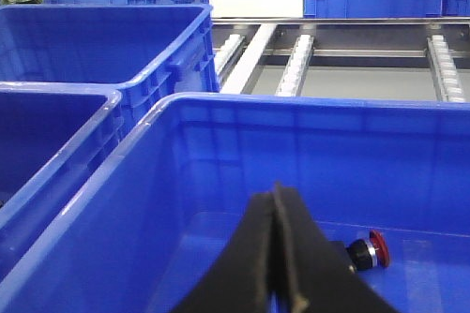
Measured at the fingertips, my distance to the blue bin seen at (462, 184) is 38.6 cm.
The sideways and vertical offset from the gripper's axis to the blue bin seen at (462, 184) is 19.0 cm right and 16.5 cm down.
